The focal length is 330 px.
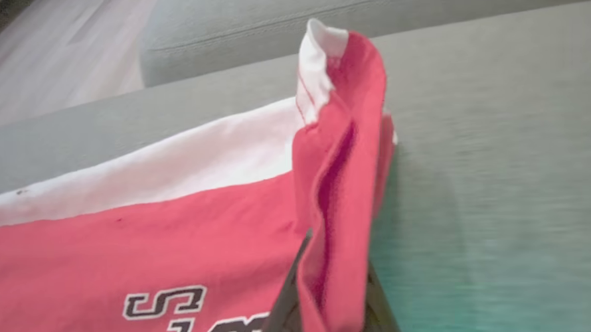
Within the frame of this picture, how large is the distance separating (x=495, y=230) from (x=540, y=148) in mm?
45

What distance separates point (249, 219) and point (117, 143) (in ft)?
0.465

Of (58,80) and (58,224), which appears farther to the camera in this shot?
(58,80)

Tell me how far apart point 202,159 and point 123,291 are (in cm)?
6.4

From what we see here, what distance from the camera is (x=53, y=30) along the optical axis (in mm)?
1855

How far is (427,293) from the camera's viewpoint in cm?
10.1

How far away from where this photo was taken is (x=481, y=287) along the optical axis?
0.318 feet

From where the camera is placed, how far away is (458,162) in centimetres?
13.2

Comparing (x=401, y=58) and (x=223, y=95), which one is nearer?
(x=401, y=58)

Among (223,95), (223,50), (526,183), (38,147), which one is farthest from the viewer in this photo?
(223,50)

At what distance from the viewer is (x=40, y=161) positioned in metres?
0.243

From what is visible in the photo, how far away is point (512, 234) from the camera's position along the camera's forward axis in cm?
10.5

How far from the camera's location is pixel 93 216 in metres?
0.158

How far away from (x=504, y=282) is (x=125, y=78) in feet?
4.444

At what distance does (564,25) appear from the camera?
0.177 meters

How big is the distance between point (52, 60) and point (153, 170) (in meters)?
1.806

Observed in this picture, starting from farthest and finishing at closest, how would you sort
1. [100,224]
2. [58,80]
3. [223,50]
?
[58,80] > [223,50] > [100,224]

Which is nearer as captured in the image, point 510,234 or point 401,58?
point 510,234

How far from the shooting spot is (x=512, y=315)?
8.9 centimetres

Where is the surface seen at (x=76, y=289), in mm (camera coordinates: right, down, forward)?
(-84, 47, 126)

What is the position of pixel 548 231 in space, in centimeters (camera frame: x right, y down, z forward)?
(8.7, 2.2, 10.2)

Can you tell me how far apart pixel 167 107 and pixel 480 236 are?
21.3 cm

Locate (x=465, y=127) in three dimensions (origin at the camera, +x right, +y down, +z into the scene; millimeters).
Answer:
(76, -17, 144)
